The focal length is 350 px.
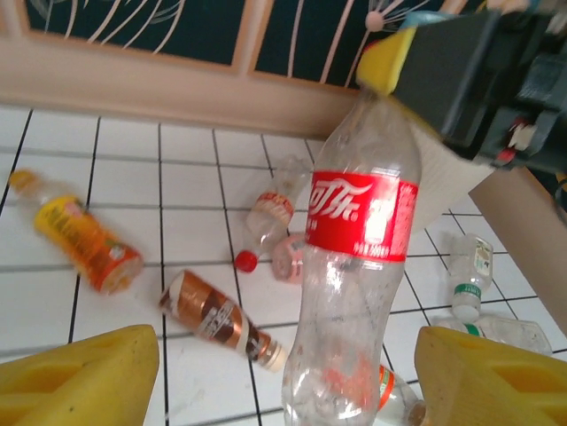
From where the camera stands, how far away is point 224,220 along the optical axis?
55.5cm

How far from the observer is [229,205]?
22.74 inches

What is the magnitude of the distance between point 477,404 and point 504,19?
16.5 centimetres

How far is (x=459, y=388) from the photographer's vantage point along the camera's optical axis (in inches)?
2.84

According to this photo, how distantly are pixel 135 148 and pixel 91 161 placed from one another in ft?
0.24

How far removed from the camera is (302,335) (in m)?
0.21

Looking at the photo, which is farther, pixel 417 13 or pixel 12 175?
pixel 417 13

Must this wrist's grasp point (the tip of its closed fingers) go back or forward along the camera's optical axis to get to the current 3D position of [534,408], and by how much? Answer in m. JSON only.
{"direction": "back", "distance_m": 0.038}

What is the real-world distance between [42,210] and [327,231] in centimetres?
37.2

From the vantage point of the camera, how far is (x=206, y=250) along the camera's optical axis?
0.51 meters

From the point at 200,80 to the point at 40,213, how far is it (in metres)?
0.36

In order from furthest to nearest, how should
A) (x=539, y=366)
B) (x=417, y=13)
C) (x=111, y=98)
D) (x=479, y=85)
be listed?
(x=111, y=98)
(x=417, y=13)
(x=479, y=85)
(x=539, y=366)

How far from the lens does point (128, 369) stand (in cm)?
7.8

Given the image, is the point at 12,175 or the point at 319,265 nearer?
the point at 319,265

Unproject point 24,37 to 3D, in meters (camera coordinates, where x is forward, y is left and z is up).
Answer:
(0.525, 0.389, 0.267)

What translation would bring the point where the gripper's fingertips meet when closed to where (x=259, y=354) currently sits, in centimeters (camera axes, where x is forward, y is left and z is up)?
(31.7, 2.8, -13.0)

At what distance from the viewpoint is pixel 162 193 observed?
21.69 inches

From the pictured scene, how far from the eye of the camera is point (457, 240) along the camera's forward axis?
26.88 inches

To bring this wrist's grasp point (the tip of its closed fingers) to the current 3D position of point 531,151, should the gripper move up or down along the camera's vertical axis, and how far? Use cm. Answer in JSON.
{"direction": "up", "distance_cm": 6.2}

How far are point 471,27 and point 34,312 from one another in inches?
18.68

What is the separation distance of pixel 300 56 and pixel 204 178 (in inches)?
11.48

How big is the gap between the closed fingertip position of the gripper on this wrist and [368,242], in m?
0.11

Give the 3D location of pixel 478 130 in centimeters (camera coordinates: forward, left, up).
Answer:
(16.7, -9.5, 4.1)

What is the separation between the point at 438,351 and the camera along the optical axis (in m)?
0.08

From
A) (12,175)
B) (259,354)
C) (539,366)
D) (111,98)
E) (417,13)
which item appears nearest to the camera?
(539,366)

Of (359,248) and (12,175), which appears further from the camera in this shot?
(12,175)

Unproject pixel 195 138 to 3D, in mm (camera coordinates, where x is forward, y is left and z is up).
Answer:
(652, 161, 142)
